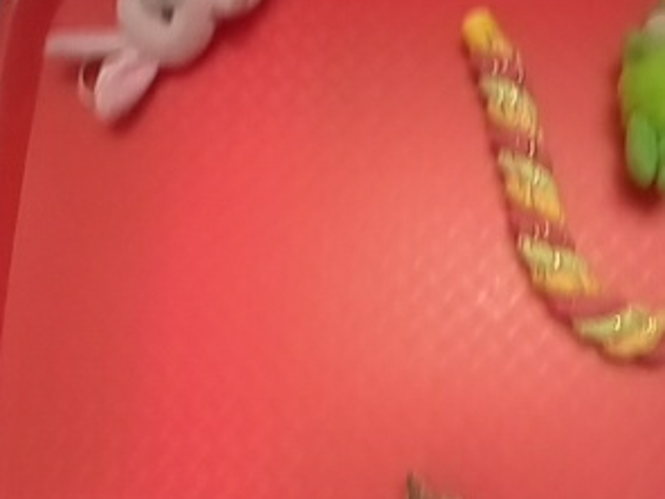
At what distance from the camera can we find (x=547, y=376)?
9.93 inches

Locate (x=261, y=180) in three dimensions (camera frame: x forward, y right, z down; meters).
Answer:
(0.288, -0.027, -0.026)

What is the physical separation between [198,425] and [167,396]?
0.054 ft

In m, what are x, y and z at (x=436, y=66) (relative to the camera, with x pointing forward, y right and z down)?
(0.285, 0.039, -0.069)

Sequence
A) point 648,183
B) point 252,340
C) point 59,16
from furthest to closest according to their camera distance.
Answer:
point 59,16
point 252,340
point 648,183

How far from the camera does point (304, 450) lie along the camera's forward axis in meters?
0.263

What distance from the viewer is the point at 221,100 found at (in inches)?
11.75

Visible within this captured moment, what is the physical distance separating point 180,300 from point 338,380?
68 mm

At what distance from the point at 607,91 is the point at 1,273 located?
242 millimetres

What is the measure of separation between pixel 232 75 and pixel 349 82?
47 millimetres

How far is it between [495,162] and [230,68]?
0.110 metres

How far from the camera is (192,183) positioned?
293 mm

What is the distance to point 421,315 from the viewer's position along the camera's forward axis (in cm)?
26.5

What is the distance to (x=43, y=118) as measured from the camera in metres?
0.311

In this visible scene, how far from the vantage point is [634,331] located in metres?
0.237

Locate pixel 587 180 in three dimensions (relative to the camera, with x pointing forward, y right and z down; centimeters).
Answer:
(26.5, 9.2, -2.5)

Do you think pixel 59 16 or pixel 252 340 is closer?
pixel 252 340

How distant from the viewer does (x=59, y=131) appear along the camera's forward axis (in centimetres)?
30.9

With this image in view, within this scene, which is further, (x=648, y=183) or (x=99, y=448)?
(x=99, y=448)

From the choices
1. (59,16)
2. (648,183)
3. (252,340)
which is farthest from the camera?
(59,16)

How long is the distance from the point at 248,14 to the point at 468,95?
9.4 centimetres

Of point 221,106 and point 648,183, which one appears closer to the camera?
point 648,183

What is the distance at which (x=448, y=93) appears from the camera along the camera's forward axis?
0.282 meters
